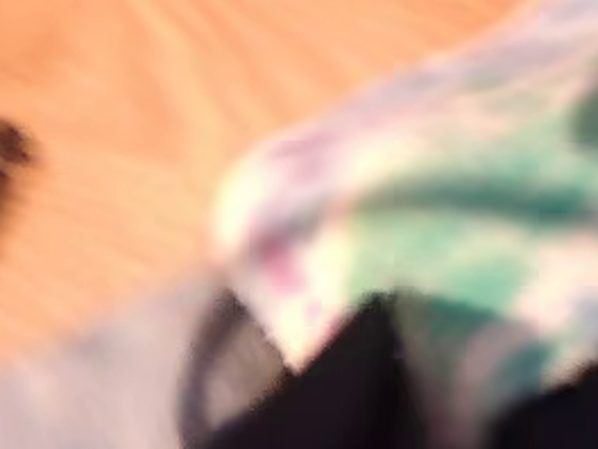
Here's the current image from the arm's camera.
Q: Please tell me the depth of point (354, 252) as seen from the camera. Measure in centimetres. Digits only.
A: 12.9
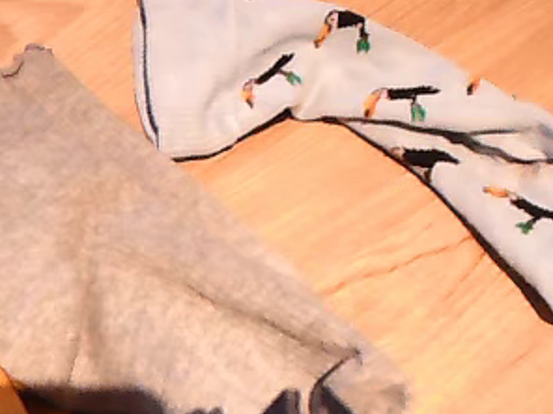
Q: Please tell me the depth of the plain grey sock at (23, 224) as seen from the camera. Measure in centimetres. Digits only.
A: 26.0
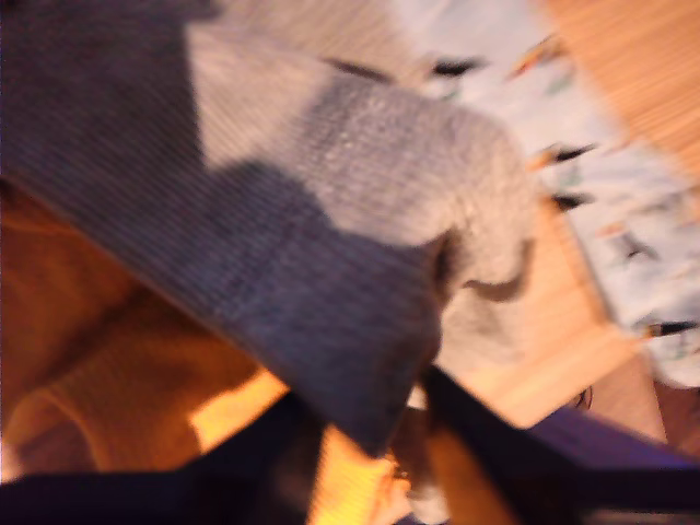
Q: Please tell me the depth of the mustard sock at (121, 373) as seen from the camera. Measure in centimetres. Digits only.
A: 13.3
